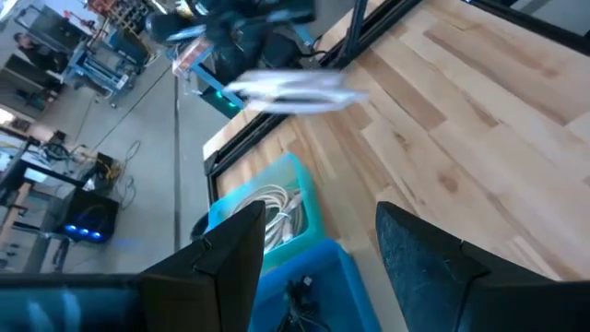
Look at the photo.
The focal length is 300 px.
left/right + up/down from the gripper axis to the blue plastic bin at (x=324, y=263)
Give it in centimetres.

right by 3.7 centimetres and down by 27.9 centimetres

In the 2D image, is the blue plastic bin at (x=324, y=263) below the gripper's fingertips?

yes

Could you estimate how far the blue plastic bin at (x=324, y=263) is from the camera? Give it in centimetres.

52.3 centimetres

